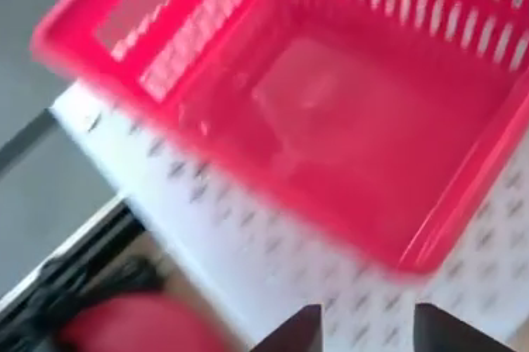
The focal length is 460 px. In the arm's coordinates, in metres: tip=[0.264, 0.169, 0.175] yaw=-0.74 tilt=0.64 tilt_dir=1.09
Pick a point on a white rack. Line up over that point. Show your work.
White rack: at (493, 287)
Where the gripper would land: (385, 334)
Offset right in the picture ≈ 0.037 m
Offset up in the picture ≈ 0.016 m
Picture right, in the arm's axes = (cos(yaw), sin(yaw)) = (cos(-0.74), sin(-0.74)) = (0.738, -0.674)
Picture up, in the arm's axes = (-sin(yaw), cos(yaw)) = (0.674, 0.738)
Move = offset right × picture right + offset up × picture up = 0.037 × (0.738, -0.674) + 0.016 × (0.674, 0.738) = (0.038, -0.013) m
Goal = tip + move = (0.264, 0.169) + (0.038, -0.013) = (0.302, 0.156) m
Distance to move = √(0.038² + (-0.013)²) = 0.040 m
Lined up already (within 0.02 m)? 0.040 ≥ 0.02, so no
